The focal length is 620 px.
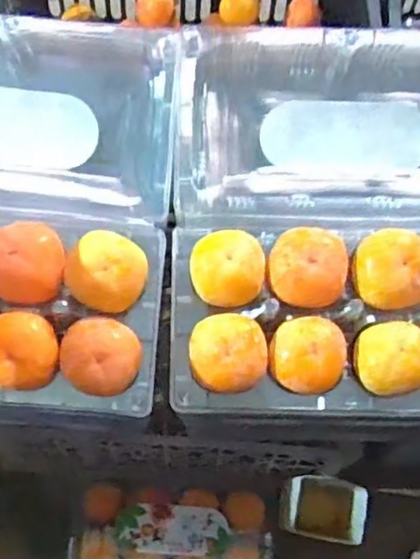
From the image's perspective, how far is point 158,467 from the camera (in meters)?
0.753

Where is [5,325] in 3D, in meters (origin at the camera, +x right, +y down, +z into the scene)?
(-0.147, 0.034, 0.441)

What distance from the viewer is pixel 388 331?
44.1 cm

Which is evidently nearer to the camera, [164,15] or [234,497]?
[234,497]

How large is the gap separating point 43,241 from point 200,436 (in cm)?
32.2

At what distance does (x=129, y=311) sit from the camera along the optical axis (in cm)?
47.6

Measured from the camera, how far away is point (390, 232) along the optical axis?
46.5cm

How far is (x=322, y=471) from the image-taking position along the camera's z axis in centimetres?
72.6

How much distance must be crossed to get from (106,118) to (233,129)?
0.336 ft

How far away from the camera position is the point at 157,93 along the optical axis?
51.2 cm

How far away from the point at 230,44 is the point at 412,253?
21.4cm

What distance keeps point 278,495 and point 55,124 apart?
1.717ft

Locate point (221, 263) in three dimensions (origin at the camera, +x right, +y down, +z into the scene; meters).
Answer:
(0.008, -0.009, 0.450)

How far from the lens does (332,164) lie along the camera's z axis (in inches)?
21.00

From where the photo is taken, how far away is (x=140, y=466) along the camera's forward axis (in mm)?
759

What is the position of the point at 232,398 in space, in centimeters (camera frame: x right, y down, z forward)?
(1.7, 9.1, 46.0)

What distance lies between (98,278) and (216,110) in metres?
0.178

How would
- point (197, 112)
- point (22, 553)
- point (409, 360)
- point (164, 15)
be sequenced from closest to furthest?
point (409, 360) → point (197, 112) → point (22, 553) → point (164, 15)

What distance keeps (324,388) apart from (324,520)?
0.413 m

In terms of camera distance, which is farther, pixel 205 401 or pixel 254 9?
pixel 254 9

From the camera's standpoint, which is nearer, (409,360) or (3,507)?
(409,360)

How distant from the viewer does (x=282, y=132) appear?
542 mm

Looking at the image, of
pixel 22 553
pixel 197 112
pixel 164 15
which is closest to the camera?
pixel 197 112
